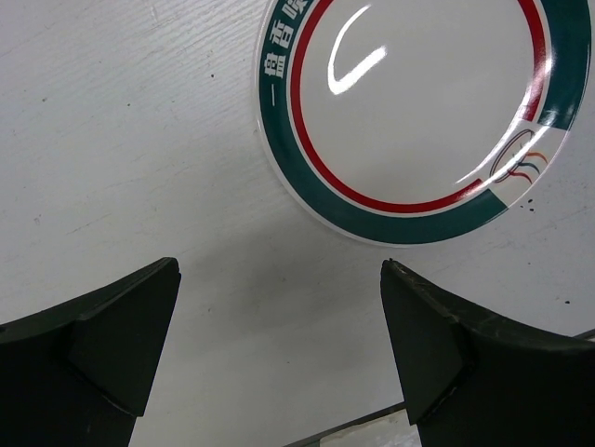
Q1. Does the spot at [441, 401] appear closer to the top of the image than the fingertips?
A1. no

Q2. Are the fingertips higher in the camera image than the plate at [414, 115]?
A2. no

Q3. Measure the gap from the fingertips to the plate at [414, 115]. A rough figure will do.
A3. 127 mm

